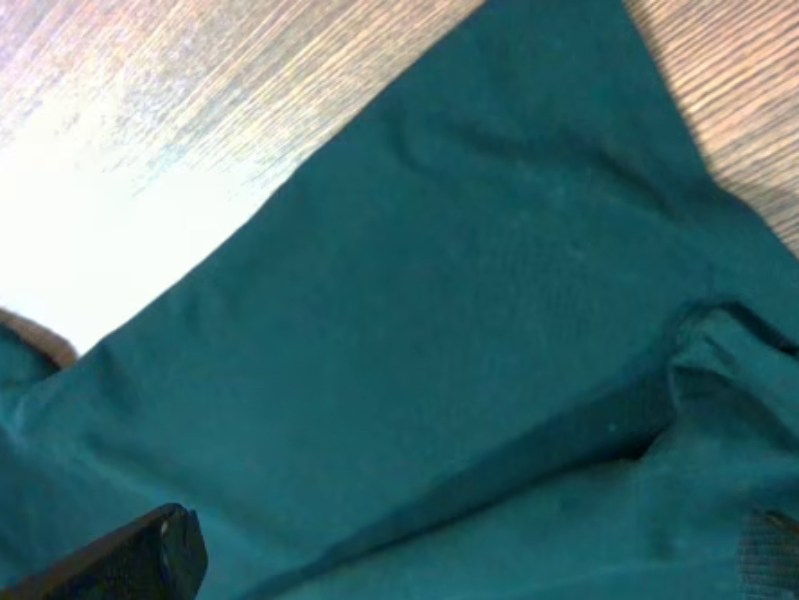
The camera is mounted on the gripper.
gap between jaw tips and the fabric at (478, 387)? (Unit: inches) Leave out the unit.
6.4
